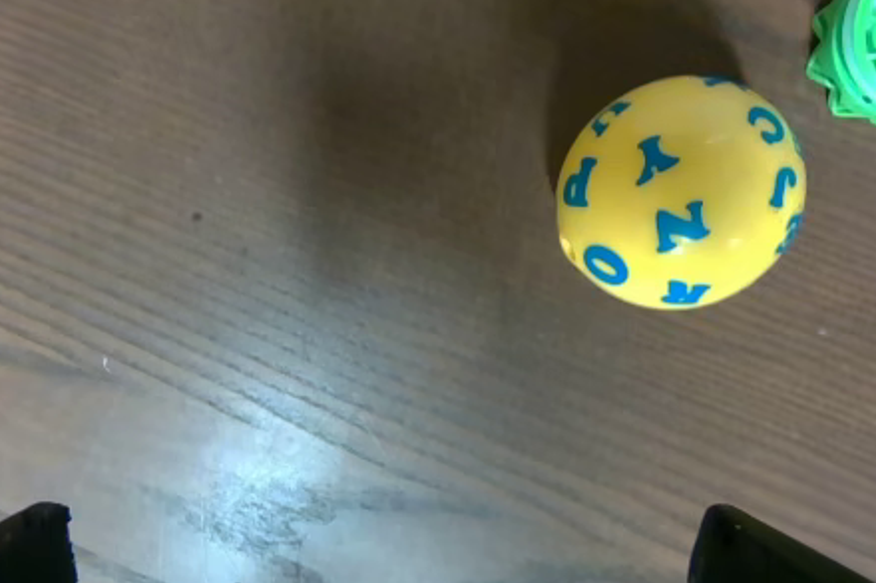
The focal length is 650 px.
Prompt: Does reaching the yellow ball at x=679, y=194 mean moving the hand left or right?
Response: Right

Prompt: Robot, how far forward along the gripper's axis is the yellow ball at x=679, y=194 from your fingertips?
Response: About 87 millimeters

